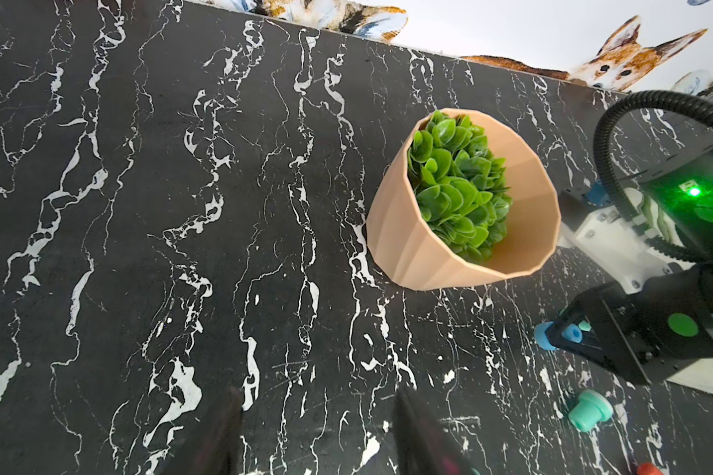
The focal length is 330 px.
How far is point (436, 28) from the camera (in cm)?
48.3
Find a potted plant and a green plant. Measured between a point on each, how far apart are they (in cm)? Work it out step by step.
Potted plant: at (432, 251), depth ≈ 23.4 cm
Green plant: at (456, 175), depth ≈ 24.2 cm
Gap across the image ≈ 5.5 cm
Depth gap = 24.2 - 23.4 = 0.8 cm
Straight-line distance = √(gap across the image² + depth gap²) = √(5.5² + 0.8²) = 5.6 cm
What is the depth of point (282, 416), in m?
0.270
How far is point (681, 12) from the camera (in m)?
0.474
